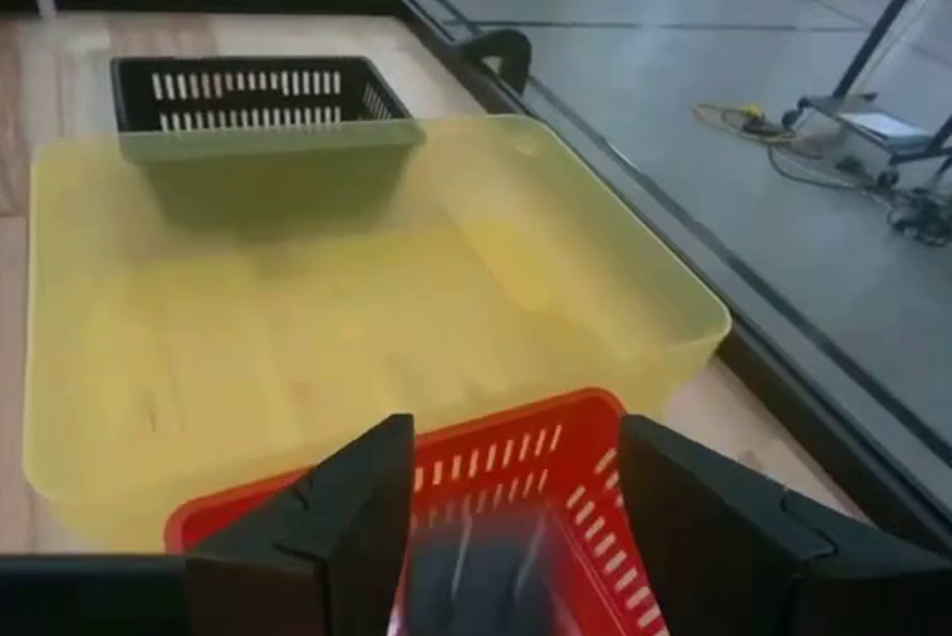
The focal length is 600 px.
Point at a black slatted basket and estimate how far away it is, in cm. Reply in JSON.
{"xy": [332, 165], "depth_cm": 31.3}
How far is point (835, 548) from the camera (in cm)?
6.0
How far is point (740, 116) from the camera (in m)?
2.800
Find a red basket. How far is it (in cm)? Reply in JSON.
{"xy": [530, 457], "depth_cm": 20.6}
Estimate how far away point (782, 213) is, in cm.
223.3
